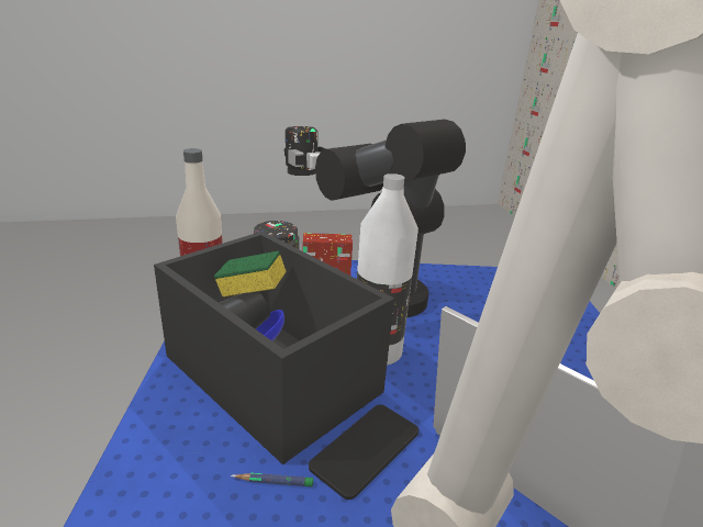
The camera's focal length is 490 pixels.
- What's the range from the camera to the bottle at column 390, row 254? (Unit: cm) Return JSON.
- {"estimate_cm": 72.9}
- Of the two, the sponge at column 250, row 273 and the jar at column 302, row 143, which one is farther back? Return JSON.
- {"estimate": "jar"}
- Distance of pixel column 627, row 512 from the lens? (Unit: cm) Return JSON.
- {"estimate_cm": 50.4}
